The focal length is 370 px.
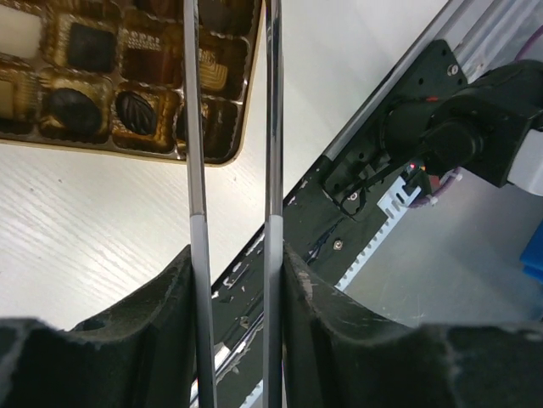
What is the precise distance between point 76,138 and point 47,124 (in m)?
0.019

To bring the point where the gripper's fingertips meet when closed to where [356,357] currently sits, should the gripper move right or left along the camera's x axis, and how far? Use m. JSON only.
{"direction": "right", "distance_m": 0.024}

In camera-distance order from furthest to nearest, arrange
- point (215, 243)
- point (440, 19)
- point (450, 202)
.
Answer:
point (450, 202) > point (440, 19) > point (215, 243)

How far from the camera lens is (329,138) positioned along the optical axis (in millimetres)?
367

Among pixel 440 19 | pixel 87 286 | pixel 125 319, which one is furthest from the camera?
pixel 440 19

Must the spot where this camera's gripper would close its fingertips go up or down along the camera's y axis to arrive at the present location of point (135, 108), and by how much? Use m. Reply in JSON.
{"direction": "up", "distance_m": 0.083}

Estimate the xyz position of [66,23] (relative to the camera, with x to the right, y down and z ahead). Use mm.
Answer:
(-126, -111, 216)

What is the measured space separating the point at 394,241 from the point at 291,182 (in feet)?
0.519

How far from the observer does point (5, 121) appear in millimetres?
205

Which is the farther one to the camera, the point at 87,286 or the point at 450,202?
the point at 450,202

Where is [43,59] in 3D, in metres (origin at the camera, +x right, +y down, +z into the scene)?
(-0.140, -0.089, 0.214)

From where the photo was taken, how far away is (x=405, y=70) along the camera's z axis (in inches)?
15.26

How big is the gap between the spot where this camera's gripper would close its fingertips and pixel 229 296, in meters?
0.222

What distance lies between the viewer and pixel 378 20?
359 millimetres

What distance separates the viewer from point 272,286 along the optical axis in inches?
4.75

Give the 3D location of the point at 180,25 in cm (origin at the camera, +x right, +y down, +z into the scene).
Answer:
(-6.0, -11.7, 23.7)

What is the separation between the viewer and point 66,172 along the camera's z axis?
0.267 m

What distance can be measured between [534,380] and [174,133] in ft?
0.827

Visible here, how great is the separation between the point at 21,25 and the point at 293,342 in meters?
0.242

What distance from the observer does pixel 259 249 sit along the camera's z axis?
1.181ft

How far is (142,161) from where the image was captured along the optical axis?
291mm

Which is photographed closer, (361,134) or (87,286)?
(87,286)

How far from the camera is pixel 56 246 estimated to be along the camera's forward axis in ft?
0.906

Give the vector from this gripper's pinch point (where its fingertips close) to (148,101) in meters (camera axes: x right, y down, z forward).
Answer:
(-0.070, -0.088, 0.094)

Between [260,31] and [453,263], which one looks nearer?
[260,31]

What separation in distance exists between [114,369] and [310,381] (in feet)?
0.134
